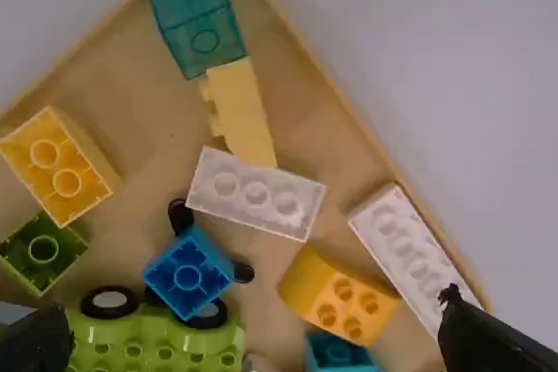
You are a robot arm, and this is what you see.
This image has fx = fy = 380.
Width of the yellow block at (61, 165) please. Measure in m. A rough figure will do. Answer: Approx. 0.05 meters
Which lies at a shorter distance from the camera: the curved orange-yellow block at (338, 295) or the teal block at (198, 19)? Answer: The teal block
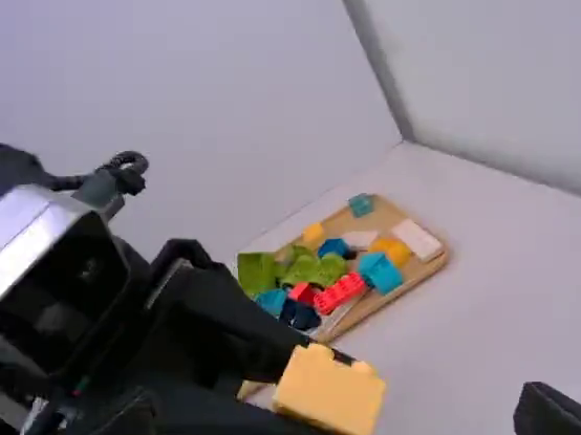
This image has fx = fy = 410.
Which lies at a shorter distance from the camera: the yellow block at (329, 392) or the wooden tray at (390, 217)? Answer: The yellow block
